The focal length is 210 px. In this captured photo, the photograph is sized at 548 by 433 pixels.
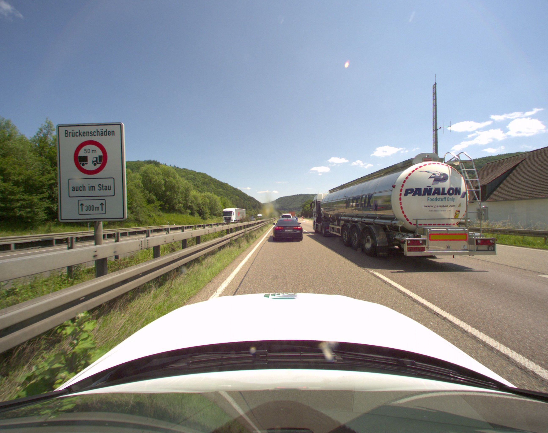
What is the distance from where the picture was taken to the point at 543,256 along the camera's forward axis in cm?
727

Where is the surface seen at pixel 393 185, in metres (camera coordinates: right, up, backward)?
(3.62, 0.93, -6.38)

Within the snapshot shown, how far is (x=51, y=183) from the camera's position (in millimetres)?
21132

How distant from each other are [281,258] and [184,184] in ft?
173

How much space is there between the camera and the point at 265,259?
733cm

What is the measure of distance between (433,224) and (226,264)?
19.9 feet

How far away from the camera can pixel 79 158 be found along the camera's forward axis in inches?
171

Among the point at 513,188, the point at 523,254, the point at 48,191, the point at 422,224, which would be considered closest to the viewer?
the point at 422,224

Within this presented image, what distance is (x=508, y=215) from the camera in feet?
55.2

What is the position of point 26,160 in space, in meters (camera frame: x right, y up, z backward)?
(-26.20, 5.64, -21.35)

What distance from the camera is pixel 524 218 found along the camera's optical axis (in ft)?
51.3

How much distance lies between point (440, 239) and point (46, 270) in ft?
24.2

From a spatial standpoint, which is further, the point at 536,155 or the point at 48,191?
the point at 48,191

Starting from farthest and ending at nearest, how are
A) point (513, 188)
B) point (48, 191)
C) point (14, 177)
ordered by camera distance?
point (48, 191)
point (14, 177)
point (513, 188)

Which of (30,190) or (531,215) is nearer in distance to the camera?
(531,215)

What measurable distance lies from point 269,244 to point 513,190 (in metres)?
20.5

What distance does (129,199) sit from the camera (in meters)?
4.53

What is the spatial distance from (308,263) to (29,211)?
89.2 ft

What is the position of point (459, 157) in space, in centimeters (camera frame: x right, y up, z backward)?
(556, 176, -629)

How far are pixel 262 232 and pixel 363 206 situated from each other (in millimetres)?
11320

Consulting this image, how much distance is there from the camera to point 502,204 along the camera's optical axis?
17.3m

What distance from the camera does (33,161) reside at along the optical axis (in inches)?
877

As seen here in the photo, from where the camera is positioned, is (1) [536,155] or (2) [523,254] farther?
(1) [536,155]
